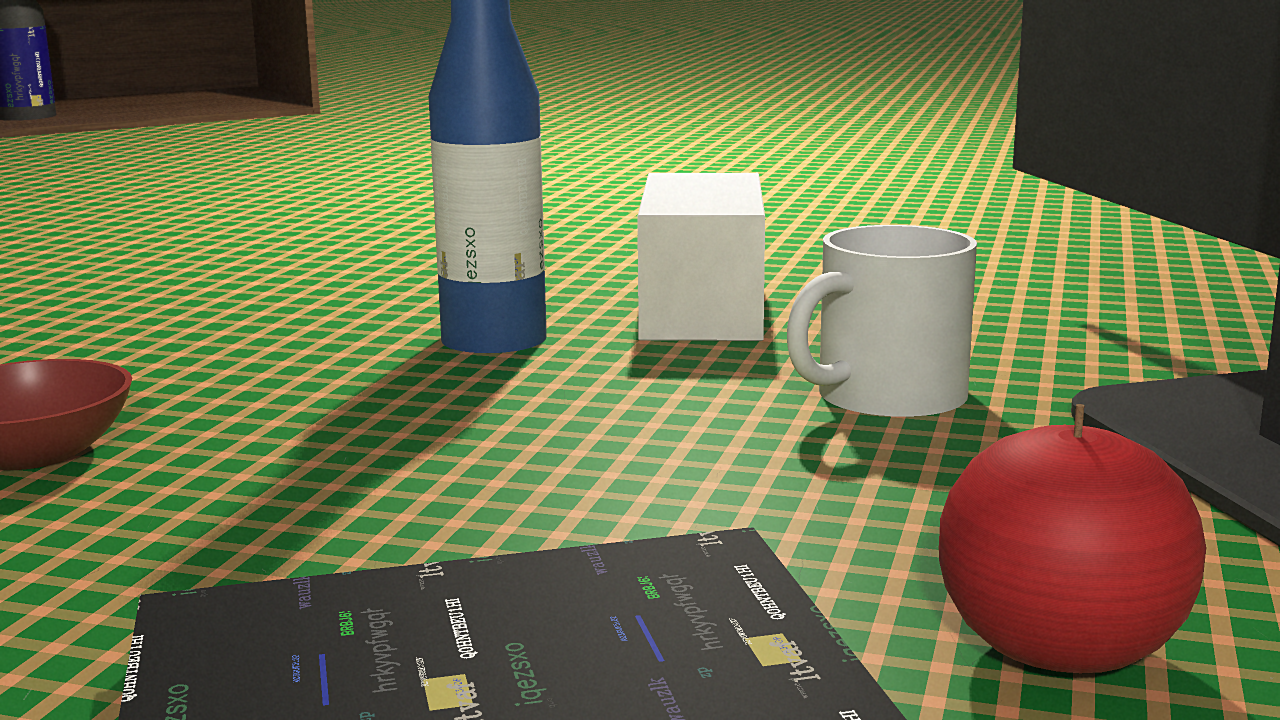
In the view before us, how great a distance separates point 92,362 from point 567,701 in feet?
1.257

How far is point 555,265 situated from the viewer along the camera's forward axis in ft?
3.320

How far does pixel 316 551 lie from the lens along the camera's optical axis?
567mm

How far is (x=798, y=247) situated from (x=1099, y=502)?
0.632 metres

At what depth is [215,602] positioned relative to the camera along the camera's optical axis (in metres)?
0.482

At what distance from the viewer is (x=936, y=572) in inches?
21.40

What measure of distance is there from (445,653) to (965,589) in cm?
16.1

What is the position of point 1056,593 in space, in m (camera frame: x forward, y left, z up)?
(0.436, -0.123, -0.069)

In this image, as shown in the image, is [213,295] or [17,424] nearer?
[17,424]

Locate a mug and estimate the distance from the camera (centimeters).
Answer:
(889,320), 69.5 centimeters

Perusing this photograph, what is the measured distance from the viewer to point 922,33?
2.745 metres

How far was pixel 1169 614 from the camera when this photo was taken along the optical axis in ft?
1.453

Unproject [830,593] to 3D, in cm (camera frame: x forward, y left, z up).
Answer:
(52.8, -6.8, -8.3)

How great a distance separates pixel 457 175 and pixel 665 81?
4.263ft

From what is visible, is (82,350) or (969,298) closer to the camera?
(969,298)

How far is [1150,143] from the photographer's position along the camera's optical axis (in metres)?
0.757

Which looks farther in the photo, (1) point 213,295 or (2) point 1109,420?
(1) point 213,295

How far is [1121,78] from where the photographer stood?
77.7cm
